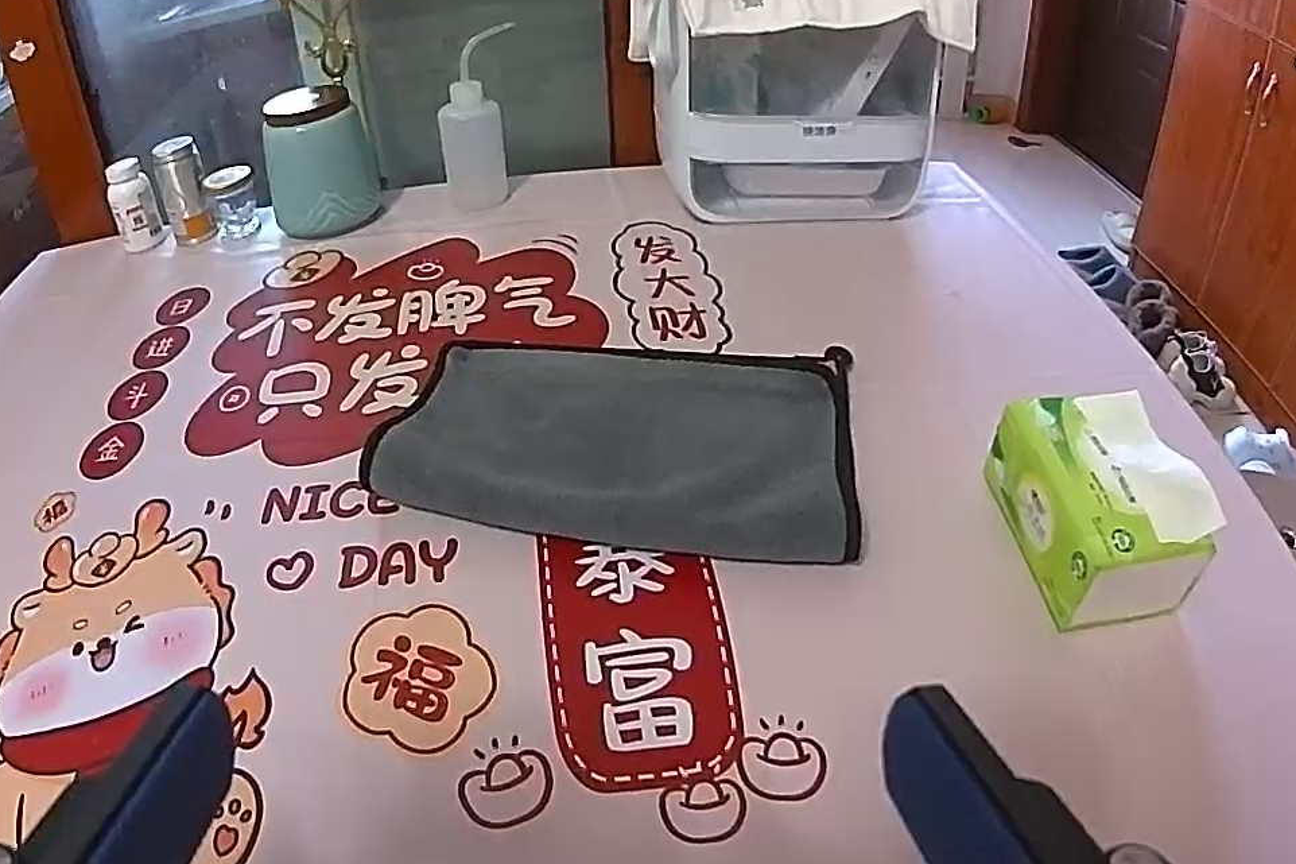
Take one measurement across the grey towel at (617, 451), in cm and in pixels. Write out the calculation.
Actual span ≈ 29.9 cm
Endpoints: (366, 447), (853, 456)
Span in pixels = √((853 − 366)² + (456 − 447)²) = 487 px
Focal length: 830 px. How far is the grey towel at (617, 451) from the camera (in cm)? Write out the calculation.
Depth = focal length × actual span ÷ span in pixels = 830 × 29.9 ÷ 487 = 51.0 cm
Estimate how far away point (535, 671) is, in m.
0.413
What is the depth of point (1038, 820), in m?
0.076
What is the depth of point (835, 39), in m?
0.622
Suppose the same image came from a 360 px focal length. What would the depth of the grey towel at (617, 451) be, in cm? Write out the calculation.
Depth = focal length × actual span ÷ span in pixels = 360 × 29.9 ÷ 487 = 22.1 cm
